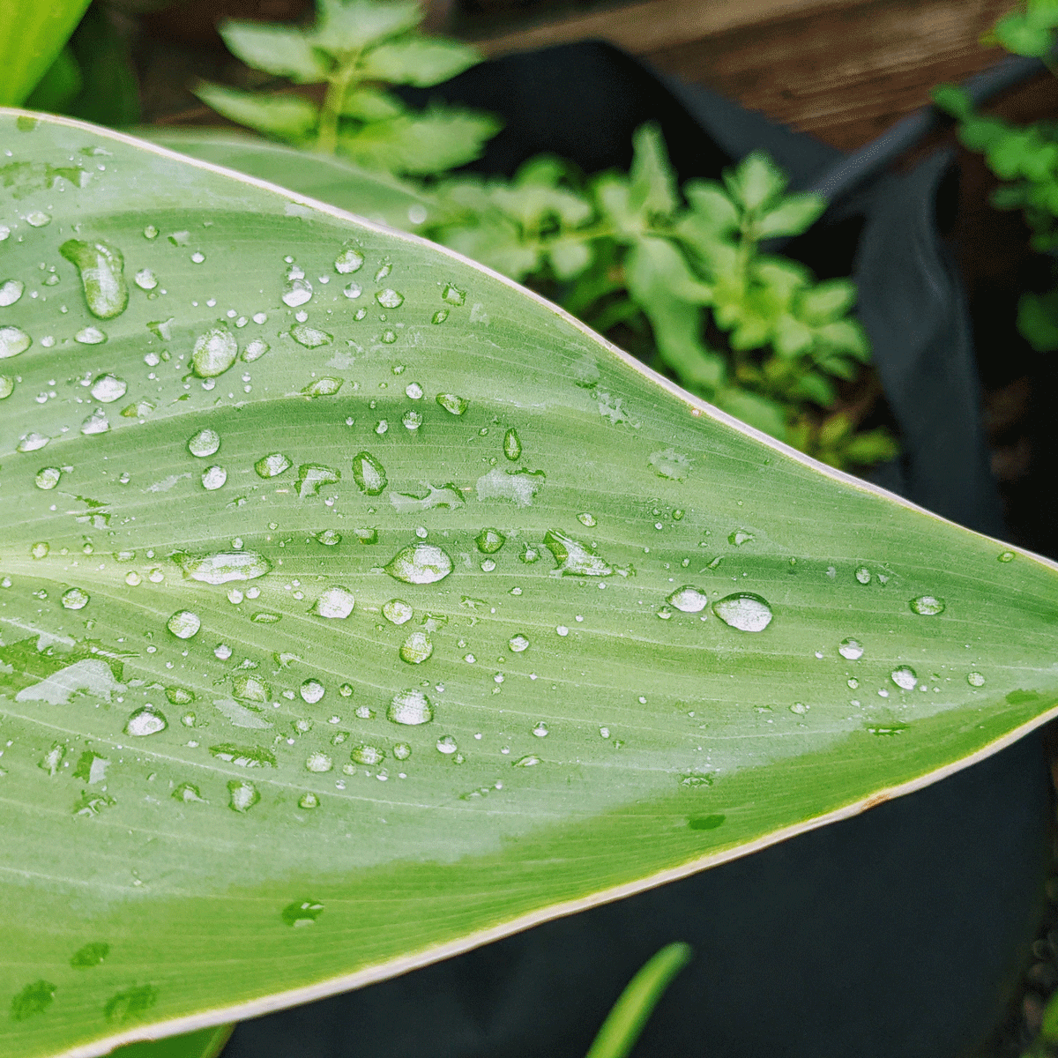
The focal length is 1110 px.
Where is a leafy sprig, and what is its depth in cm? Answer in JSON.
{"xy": [683, 284], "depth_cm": 29.4}
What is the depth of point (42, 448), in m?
0.198
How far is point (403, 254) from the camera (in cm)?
20.0
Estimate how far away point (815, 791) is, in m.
0.175
